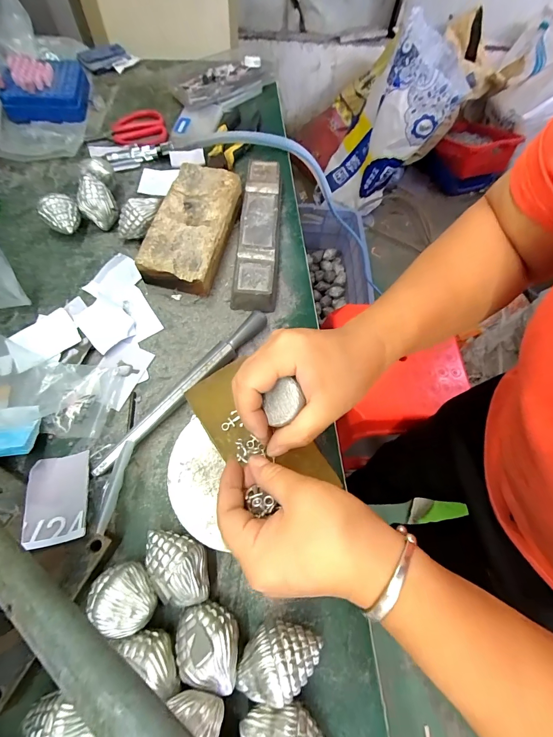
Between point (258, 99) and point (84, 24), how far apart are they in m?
0.98

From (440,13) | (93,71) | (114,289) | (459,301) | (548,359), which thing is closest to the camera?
(548,359)

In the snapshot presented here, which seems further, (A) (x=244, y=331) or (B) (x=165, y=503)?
(A) (x=244, y=331)

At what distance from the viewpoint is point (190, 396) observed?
304 millimetres

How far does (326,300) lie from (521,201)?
1.04 metres

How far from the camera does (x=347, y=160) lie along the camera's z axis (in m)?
1.31

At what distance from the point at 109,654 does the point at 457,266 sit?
31.4 cm

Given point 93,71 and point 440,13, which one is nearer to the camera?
point 93,71

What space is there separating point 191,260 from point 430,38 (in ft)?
3.77

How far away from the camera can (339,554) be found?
16.9 centimetres

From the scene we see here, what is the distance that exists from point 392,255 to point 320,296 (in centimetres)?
39.3

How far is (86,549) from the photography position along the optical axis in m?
0.28

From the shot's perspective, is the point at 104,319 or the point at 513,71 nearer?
the point at 104,319

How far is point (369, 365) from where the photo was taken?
227 millimetres

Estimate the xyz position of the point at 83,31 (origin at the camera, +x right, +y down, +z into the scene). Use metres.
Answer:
(-0.639, -1.115, 1.086)

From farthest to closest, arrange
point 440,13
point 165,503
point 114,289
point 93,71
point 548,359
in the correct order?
point 440,13 → point 93,71 → point 114,289 → point 165,503 → point 548,359

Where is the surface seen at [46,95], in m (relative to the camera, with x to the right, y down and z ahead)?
(-0.363, -0.432, 0.519)

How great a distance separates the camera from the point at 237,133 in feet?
1.66

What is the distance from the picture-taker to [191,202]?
1.466 ft

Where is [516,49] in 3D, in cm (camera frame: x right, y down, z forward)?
(91.0, -121.0, 124.4)

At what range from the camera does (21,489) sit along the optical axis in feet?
0.98

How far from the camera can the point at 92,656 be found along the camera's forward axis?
127 millimetres

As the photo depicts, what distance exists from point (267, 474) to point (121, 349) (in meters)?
0.26
